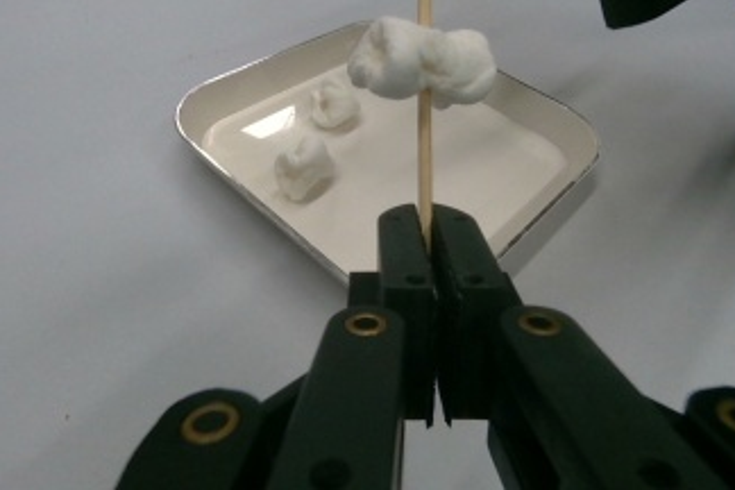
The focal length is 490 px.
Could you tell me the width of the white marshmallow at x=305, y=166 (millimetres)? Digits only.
24
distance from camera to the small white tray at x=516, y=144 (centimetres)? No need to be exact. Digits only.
24
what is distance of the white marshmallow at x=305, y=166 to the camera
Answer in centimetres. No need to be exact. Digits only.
19
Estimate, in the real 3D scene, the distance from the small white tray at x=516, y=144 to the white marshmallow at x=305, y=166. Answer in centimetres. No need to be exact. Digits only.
11
